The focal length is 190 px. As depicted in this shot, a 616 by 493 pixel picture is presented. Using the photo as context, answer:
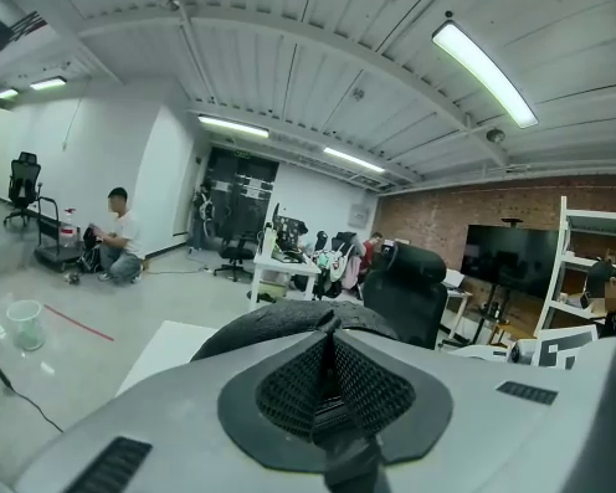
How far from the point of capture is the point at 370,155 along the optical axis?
11.142 ft

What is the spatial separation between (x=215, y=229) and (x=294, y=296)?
2802 millimetres

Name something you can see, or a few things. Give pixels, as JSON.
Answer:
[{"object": "bag", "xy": [286, 318]}]

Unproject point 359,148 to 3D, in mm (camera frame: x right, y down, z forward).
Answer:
(989, -1936, 3333)

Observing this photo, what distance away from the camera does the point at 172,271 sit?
2617 mm

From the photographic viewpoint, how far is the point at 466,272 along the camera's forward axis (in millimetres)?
2053

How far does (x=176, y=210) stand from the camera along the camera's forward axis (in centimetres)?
349.6

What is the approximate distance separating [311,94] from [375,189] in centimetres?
329.5

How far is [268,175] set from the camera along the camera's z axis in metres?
4.49

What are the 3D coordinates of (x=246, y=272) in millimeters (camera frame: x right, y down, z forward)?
(-1083, 460, 3246)

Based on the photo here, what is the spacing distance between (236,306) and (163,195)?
2414 millimetres

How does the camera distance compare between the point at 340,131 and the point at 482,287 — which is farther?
the point at 340,131

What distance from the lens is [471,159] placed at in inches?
89.27

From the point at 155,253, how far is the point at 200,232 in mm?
1301

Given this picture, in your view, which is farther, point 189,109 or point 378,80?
point 189,109

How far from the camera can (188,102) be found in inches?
100.91

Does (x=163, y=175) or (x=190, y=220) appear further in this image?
(x=190, y=220)

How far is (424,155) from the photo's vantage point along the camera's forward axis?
9.300 feet
